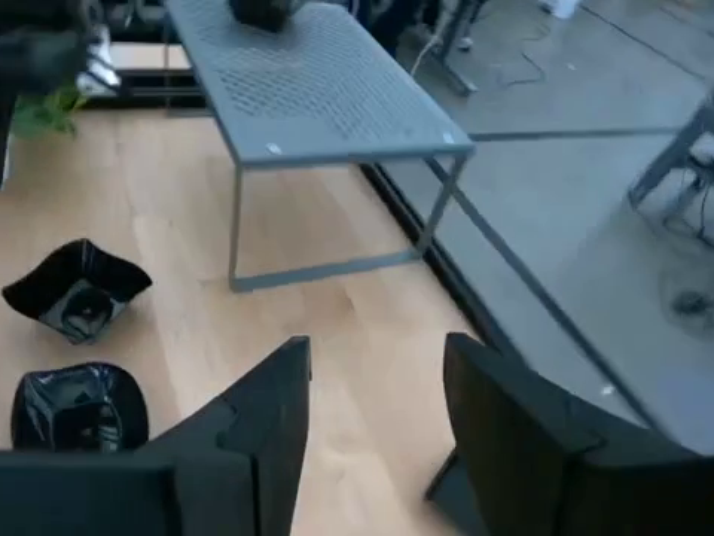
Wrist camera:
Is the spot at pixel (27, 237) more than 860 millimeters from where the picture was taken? No.
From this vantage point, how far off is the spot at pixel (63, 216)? 462 millimeters.
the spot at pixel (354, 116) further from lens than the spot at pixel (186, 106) No.
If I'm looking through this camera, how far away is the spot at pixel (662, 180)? 2558 millimeters.
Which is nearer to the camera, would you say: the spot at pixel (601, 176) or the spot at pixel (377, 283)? The spot at pixel (377, 283).
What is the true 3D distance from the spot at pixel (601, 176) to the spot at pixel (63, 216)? 2644 millimeters.
